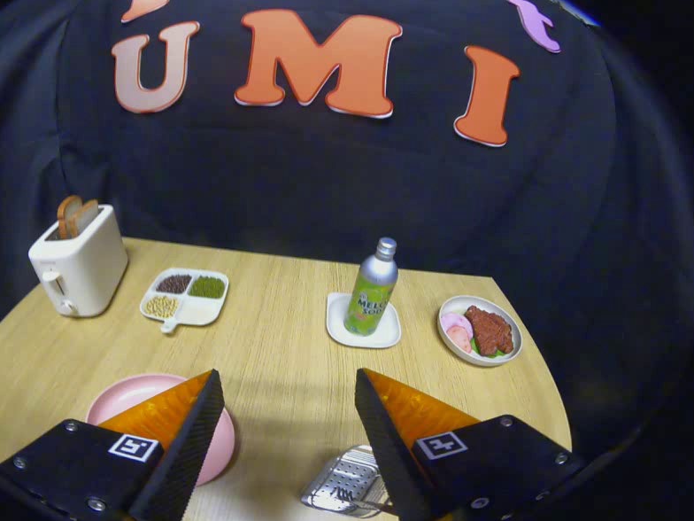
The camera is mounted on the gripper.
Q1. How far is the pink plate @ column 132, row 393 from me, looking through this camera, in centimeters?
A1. about 27 centimeters

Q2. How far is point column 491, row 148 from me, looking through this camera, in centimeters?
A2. about 59 centimeters

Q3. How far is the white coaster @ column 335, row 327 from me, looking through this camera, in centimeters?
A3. about 50 centimeters

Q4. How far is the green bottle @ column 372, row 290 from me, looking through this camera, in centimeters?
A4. about 43 centimeters

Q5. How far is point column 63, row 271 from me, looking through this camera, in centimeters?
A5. about 29 centimeters

